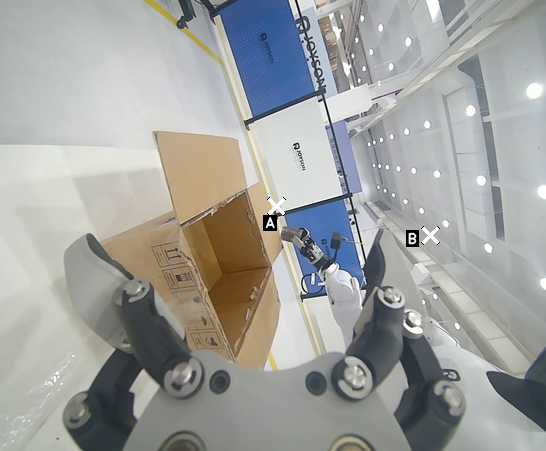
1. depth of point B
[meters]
6.55
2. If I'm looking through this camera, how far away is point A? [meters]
3.45
